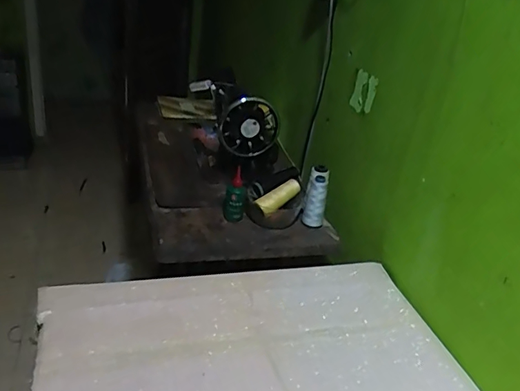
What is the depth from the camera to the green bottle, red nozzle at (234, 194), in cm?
103.1
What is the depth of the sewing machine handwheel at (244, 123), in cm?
109.3
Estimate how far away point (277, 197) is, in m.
1.030
